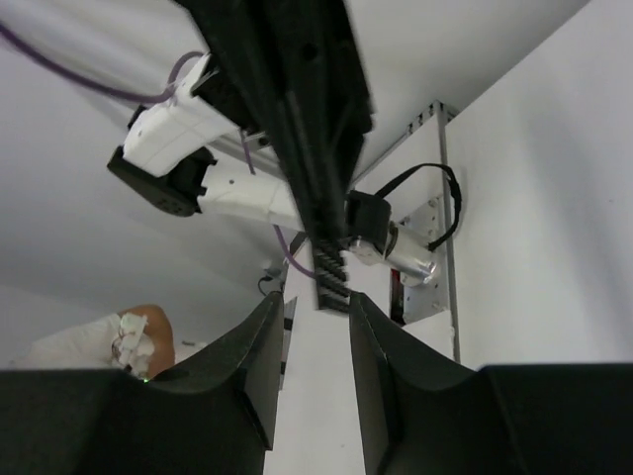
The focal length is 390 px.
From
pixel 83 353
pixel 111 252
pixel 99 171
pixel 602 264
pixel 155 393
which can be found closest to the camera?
pixel 155 393

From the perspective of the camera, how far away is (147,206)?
3.703 feet

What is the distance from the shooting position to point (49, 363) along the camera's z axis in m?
1.060

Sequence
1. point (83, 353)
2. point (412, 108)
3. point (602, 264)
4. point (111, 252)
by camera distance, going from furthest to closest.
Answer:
point (111, 252), point (83, 353), point (412, 108), point (602, 264)

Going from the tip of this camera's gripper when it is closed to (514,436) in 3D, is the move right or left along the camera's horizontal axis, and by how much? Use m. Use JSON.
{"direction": "right", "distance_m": 0.018}

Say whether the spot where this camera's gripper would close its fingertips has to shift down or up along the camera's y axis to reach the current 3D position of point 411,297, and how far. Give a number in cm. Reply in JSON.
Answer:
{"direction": "down", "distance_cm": 6.3}

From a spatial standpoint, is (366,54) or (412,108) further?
(412,108)

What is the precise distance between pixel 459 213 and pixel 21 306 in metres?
1.810

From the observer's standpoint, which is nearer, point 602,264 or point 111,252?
point 602,264

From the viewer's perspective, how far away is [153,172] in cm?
46.7

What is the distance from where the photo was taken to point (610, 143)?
1.357 feet

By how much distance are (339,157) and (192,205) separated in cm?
34.4

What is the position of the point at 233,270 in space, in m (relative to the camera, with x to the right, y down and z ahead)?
(-0.324, 0.102, 1.405)

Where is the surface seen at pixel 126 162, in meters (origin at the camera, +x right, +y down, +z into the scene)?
(-0.233, -0.094, 0.455)

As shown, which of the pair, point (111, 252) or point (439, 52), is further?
point (111, 252)

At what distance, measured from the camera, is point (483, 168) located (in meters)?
0.580

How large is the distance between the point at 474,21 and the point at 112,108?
29.80 inches

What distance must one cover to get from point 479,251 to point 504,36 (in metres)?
0.389

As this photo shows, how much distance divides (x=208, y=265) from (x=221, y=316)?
1.287 feet

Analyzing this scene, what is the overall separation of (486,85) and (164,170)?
593 millimetres

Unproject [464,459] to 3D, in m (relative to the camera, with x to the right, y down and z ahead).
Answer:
(0.014, 0.022, 0.040)

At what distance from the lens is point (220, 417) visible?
0.166 ft

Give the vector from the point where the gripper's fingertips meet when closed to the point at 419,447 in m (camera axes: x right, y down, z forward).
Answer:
(0.017, 0.008, -0.093)

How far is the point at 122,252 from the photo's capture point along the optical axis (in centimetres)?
134.9

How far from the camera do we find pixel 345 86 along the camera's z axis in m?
0.203

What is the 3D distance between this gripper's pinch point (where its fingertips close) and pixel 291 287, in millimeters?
934

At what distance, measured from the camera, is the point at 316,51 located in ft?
0.565
